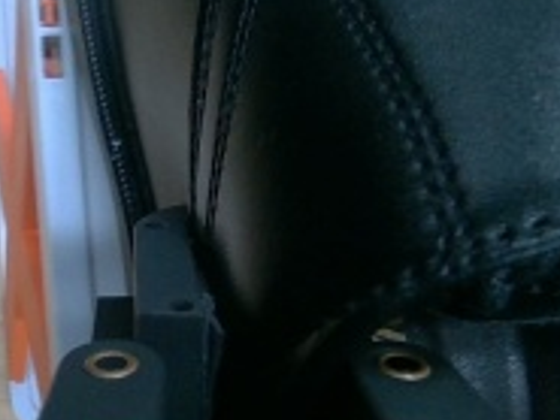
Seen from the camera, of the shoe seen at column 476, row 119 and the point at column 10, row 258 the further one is the point at column 10, row 258.
